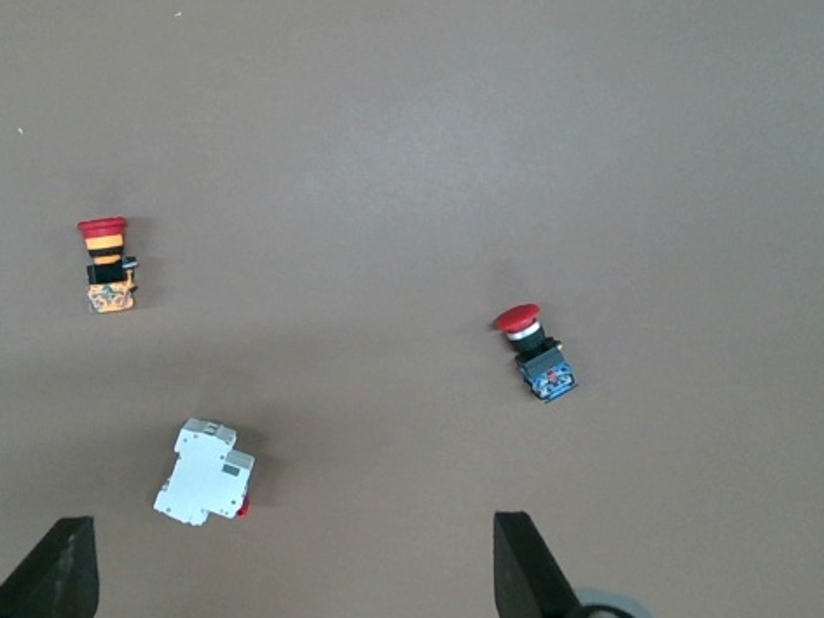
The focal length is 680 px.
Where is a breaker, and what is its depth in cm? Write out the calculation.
Position in the image: (205, 473)
Edges: (192, 524), (226, 427)
Span in pixels = √((226 - 192)² + (524 - 427)²) = 103 px
True span ≈ 8.3 cm
Distance = focal length · true span / span in pixels = 680 · 8.3 / 103 = 54.8 cm
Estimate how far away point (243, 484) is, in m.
0.556
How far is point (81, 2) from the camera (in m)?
0.563
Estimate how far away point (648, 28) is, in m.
0.567
